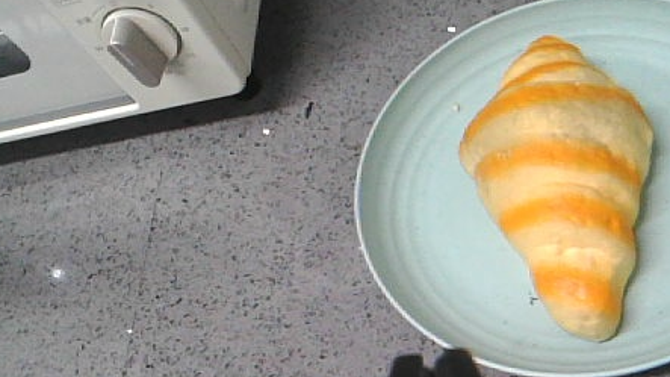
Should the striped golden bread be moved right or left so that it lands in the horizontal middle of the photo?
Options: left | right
left
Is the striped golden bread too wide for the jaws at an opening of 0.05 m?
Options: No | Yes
Yes
